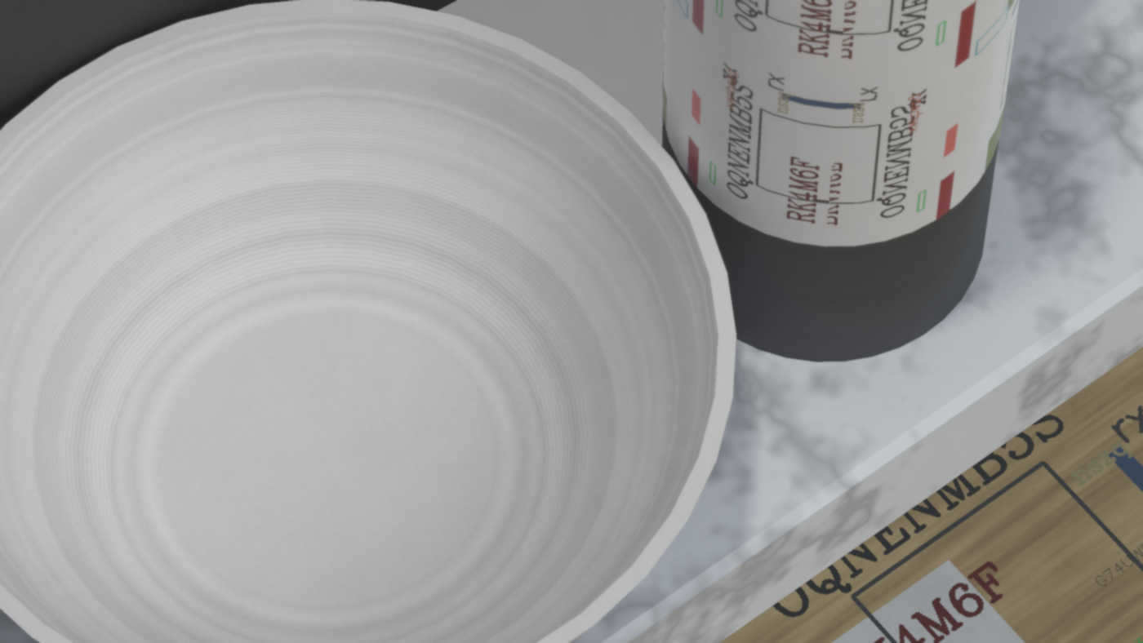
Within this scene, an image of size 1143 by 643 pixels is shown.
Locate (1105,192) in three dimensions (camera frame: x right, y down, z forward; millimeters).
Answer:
(99, -24, 818)

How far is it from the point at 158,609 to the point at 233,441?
0.038 meters

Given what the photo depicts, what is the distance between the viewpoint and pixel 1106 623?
155.1 cm

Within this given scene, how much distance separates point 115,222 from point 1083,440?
842 mm

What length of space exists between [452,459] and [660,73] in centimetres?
9.3

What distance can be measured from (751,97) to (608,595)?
0.086 metres

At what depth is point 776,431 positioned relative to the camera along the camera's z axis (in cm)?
79.2

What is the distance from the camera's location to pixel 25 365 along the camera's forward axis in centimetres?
77.8

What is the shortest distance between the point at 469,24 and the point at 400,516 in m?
0.088

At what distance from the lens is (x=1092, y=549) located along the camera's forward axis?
1.566 meters

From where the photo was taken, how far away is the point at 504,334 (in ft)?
2.611

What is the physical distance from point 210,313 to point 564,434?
0.070 metres

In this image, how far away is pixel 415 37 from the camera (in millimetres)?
787

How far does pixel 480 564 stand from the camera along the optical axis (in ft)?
2.538

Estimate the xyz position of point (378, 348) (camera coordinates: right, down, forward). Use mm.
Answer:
(-35, 5, 797)

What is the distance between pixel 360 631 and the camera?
76.7 cm

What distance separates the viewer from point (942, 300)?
0.797 meters

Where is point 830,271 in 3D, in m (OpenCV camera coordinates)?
(0.045, -0.009, 0.772)
